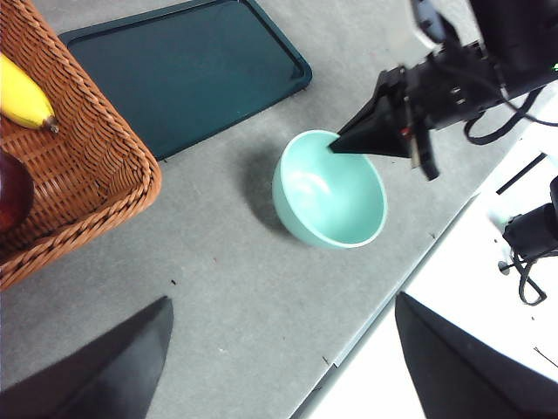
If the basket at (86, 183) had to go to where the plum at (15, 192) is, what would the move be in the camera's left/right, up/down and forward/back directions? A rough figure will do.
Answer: left 0.01 meters / down 0.01 meters / back 0.07 meters
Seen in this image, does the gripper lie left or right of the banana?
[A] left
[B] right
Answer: B
